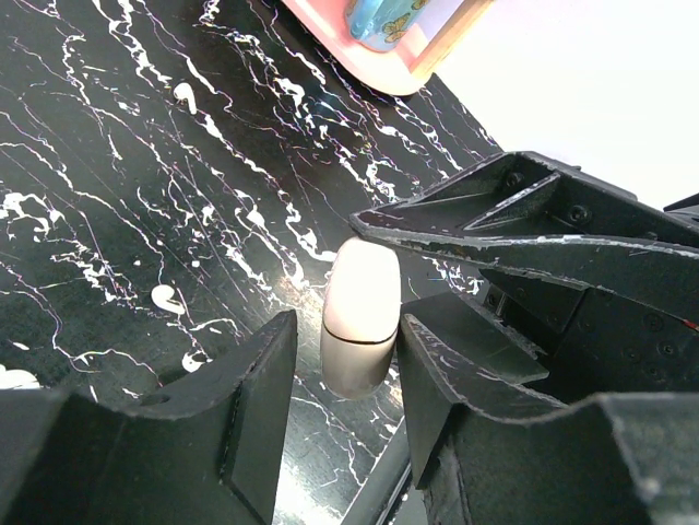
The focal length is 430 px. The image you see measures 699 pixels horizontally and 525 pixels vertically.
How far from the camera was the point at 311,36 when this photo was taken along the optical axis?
57.0cm

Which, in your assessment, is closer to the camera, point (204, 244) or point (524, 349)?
point (524, 349)

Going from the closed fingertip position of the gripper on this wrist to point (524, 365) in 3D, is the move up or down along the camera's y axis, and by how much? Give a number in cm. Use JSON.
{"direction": "down", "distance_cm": 2.0}

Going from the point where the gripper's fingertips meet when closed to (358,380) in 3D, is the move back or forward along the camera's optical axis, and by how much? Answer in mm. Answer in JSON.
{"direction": "back", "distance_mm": 23}

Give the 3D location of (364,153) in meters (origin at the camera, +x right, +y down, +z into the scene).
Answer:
(0.017, -0.144, 0.543)

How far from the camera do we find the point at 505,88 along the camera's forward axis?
2.269 feet

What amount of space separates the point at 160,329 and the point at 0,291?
0.378 feet

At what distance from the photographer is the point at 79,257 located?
0.348 metres

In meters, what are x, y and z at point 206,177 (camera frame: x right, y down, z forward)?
(-0.145, -0.089, 0.427)

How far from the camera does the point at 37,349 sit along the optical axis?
1.031ft

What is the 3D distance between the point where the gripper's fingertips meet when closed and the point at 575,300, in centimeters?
9.1

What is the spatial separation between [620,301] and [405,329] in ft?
0.270

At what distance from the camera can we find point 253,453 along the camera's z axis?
0.088m

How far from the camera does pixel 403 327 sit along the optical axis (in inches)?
5.27

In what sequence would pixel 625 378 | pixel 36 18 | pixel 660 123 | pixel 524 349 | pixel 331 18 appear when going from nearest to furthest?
pixel 625 378
pixel 524 349
pixel 36 18
pixel 331 18
pixel 660 123

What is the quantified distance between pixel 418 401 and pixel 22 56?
47.3 cm

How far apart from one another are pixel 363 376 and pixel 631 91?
0.691 metres

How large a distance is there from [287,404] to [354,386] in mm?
23

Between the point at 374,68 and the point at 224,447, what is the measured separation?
581 mm

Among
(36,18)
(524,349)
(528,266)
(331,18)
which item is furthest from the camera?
(331,18)

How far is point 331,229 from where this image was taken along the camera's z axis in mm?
480

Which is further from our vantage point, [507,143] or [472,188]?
[507,143]

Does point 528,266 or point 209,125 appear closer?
point 528,266

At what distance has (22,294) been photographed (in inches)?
12.65

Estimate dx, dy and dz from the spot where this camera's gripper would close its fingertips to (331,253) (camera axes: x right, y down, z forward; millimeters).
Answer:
(-20, -34, 320)

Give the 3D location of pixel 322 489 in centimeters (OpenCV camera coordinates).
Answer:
(-2.5, 20.0, 38.0)

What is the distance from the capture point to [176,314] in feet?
1.214
